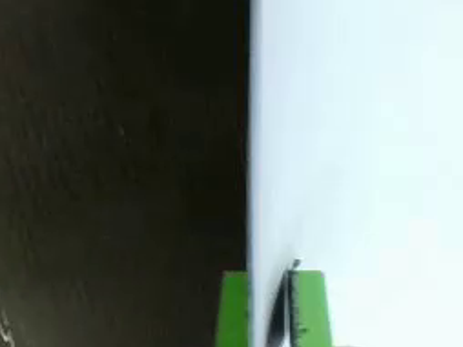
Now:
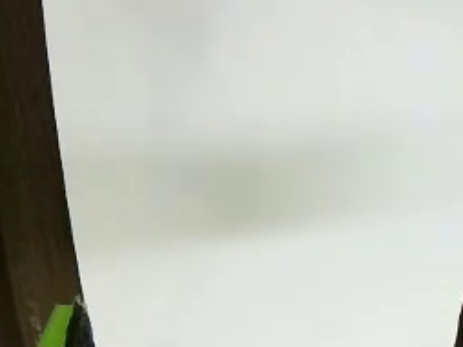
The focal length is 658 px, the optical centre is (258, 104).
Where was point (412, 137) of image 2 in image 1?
[404, 143]
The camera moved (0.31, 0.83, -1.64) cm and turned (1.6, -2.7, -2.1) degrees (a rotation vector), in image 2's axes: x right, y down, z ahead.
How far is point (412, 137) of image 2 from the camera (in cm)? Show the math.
Match in image 1: (404, 143)
Lens distortion: small
With the camera's turn undone = (404, 143) rotated by (-1.6, 2.7, 2.1) degrees = (435, 168)
Parallax in y = 168 − 137 = 31 px
Pixels from centre = 168 − 104 = 64 px
Depth = (focal length × move down − pixels from centre × move ahead) / parallax = (658 × 0.83 − 64 × (-1.64)) / 31 = (546.14 − (-104.96)) / 31 = 651.1 / 31 = 21.0 cm
